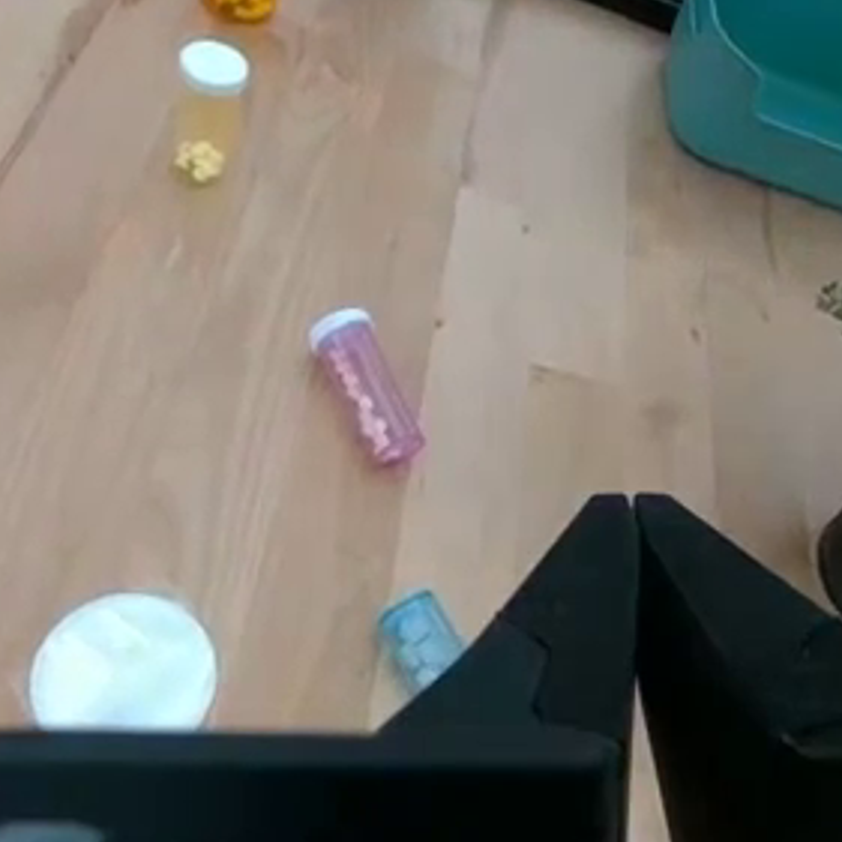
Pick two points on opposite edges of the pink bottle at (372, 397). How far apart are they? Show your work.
Physical size ~ 6.4 cm
Endpoints: (331, 314), (403, 459)
Size in pixels = sqrt((403 - 331)**2 + (459 - 314)**2) = 162 px
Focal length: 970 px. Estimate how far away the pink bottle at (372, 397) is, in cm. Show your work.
Distance from the camera = focal length * physical size / size in pixels = 970 * 6.4 / 162 = 38.3 cm
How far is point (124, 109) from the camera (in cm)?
43.9
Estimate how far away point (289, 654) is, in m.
0.330
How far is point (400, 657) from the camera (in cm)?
33.6
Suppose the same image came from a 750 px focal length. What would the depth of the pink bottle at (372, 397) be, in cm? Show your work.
Distance from the camera = focal length * physical size / size in pixels = 750 * 6.4 / 162 = 29.6 cm
